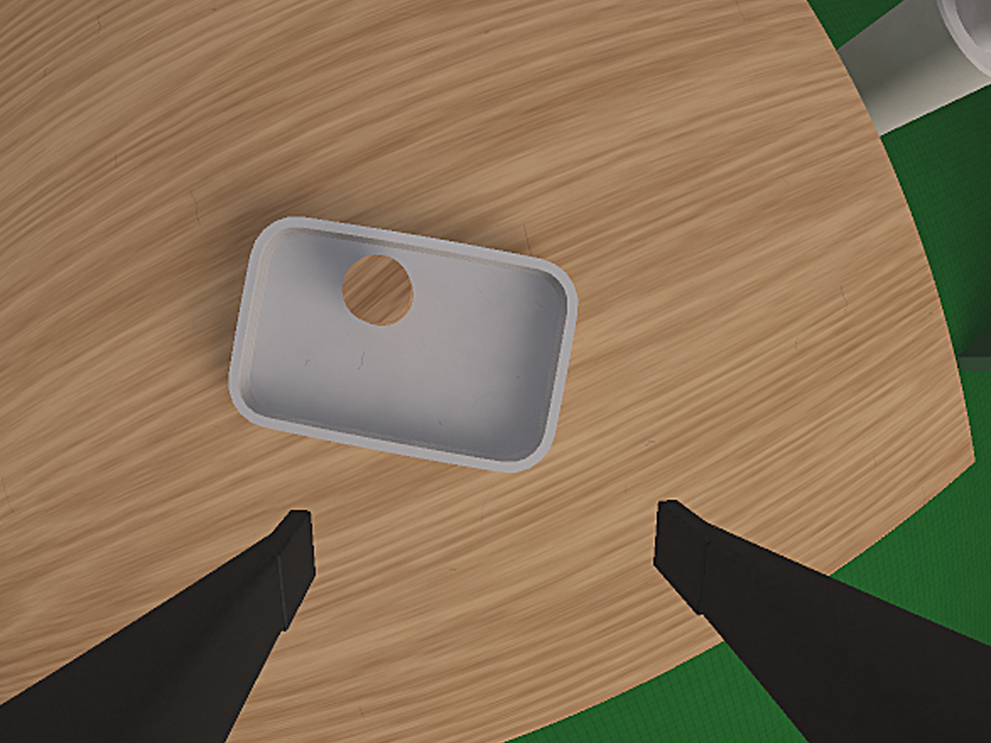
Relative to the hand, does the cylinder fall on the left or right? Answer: Left
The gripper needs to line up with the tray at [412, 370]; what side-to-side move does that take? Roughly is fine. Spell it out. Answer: Left twenty-five millimetres
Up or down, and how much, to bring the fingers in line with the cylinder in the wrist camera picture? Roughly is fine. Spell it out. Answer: Up sixty-nine millimetres
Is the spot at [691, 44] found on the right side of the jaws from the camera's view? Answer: Yes
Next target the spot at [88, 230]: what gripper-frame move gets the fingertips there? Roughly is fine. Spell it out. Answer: Left two hundred one millimetres, then up one hundred nine millimetres, then forward one hundred thirty-five millimetres
